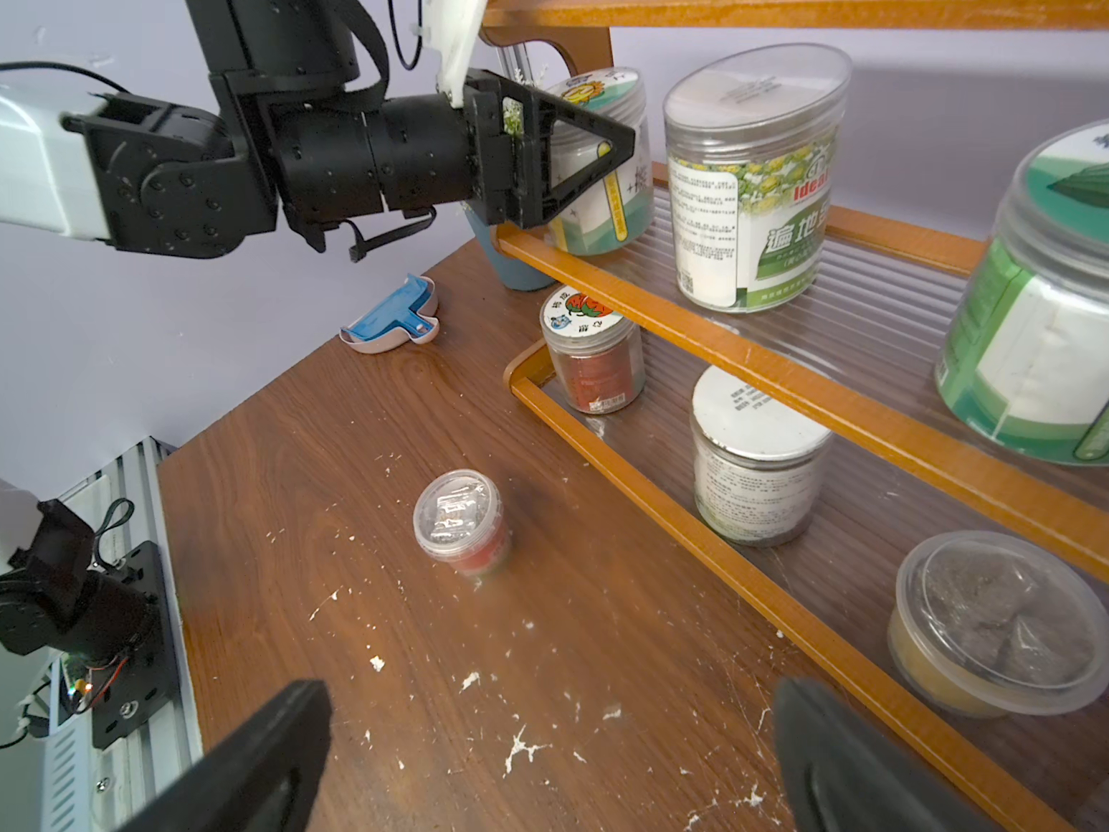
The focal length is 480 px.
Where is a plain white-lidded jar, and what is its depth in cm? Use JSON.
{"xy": [755, 463], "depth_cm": 28.1}
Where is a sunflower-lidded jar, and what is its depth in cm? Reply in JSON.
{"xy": [599, 87], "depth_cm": 31.0}
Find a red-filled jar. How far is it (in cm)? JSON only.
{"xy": [596, 348], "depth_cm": 40.2}
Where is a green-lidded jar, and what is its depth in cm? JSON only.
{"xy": [1080, 298], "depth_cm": 15.1}
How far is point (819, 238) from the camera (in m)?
0.260
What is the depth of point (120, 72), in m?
0.493
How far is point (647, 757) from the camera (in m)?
0.302
